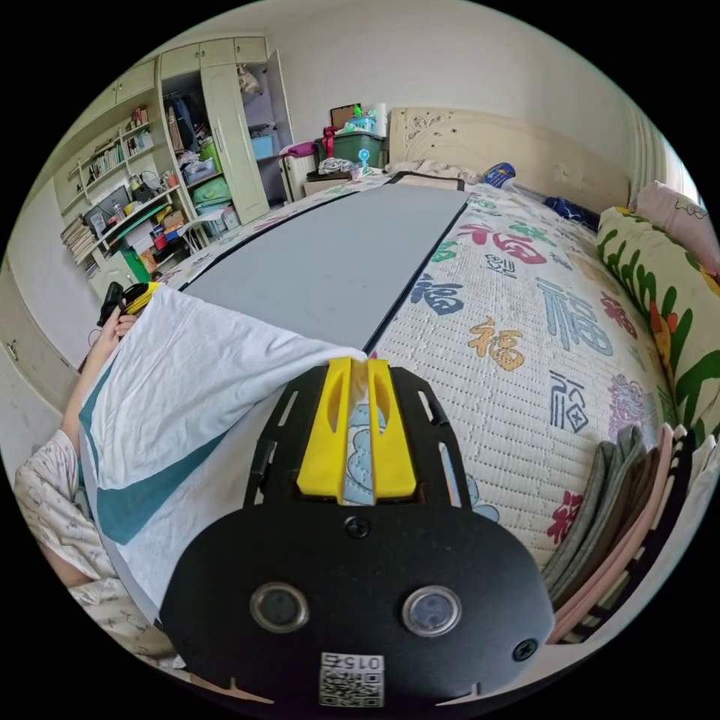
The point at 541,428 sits 18.5 cm from the camera.
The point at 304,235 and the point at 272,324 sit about 38.1 cm from each other.
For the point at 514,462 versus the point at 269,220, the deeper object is the point at 269,220.
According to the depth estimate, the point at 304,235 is 53.2 cm from the camera.
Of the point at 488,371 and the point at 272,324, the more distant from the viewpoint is the point at 272,324.
